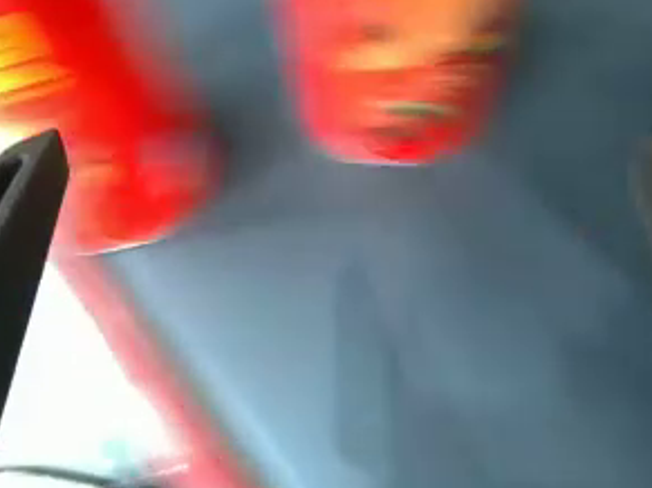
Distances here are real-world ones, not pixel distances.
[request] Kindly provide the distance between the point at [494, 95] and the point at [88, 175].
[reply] 16.2 cm.
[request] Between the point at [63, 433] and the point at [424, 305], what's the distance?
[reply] 14.1 cm.
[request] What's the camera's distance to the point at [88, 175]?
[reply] 21.8 cm.
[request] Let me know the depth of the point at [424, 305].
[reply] 26.3 cm.
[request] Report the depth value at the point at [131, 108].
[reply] 20.4 cm.
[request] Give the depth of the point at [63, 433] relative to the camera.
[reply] 27.4 cm.
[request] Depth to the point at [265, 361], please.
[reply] 25.8 cm.
